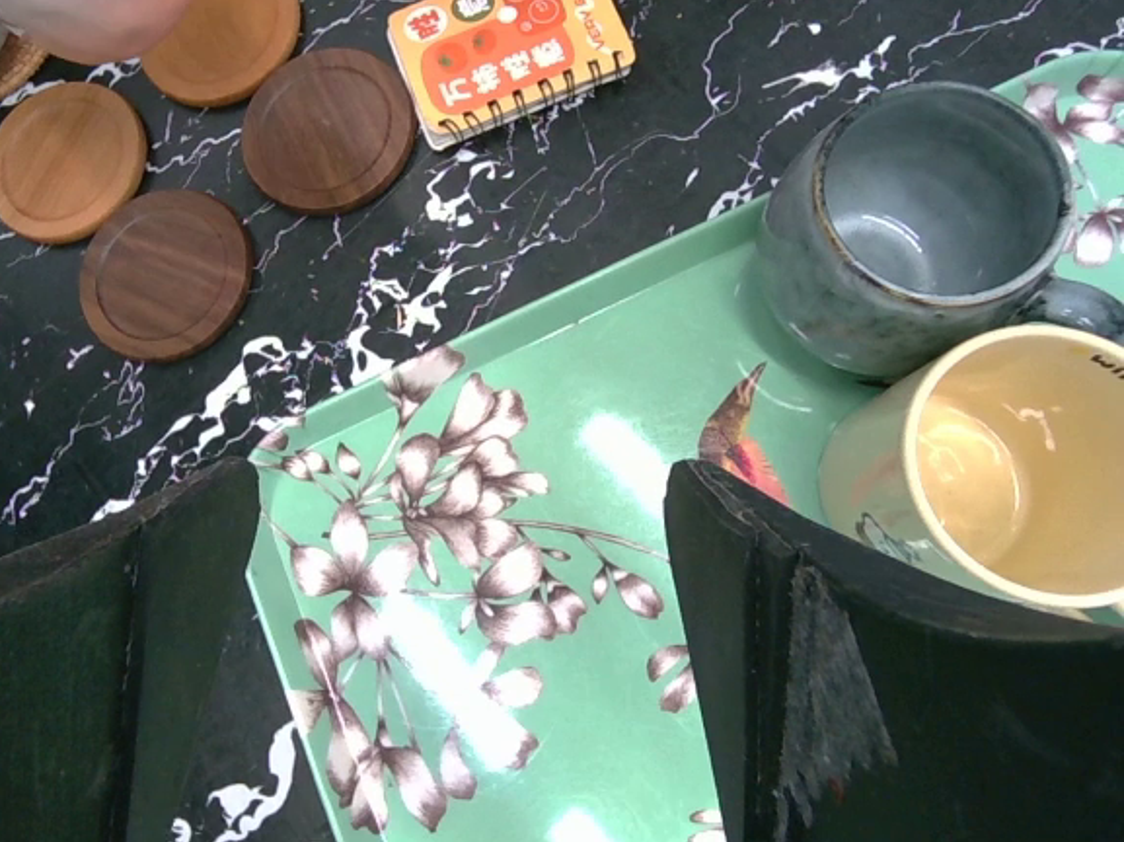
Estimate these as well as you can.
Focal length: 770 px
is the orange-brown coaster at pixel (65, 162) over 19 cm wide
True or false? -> false
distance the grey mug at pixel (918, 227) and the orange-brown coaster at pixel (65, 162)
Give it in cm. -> about 41.1 cm
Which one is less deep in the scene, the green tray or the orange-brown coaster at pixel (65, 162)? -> the green tray
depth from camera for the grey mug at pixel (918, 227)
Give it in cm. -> about 31.5 cm
